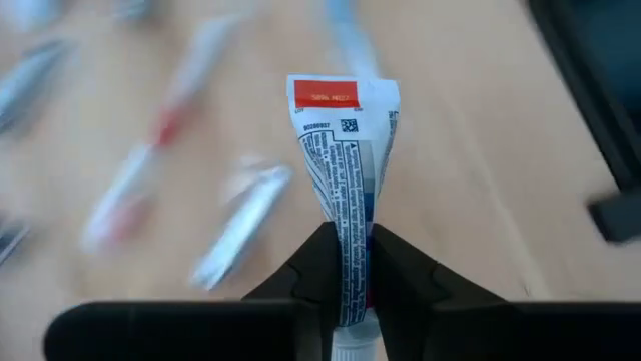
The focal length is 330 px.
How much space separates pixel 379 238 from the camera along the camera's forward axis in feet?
0.300

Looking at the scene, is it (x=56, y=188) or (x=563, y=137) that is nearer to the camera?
(x=563, y=137)

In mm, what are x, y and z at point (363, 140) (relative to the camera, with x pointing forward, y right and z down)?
(95, 12, -12)

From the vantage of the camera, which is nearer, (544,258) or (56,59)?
(544,258)

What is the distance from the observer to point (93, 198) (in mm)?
224

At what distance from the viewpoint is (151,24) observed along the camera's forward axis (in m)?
0.225

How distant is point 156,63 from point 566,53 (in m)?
0.263

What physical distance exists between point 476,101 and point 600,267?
0.119 meters

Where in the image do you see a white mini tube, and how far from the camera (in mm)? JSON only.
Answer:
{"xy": [343, 170], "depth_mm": 92}

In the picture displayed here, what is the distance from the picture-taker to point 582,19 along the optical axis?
0.192 m

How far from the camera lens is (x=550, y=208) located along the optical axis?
0.189 meters

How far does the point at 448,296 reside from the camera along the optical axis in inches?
2.34

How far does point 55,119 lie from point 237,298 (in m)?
0.183

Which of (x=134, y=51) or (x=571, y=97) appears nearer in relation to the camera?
(x=571, y=97)

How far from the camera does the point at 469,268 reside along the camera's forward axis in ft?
0.632

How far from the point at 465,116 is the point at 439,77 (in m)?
0.029

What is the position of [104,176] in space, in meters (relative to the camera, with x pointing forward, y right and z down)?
(0.224, -0.152, -0.005)

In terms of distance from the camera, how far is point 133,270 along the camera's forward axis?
21.8 centimetres
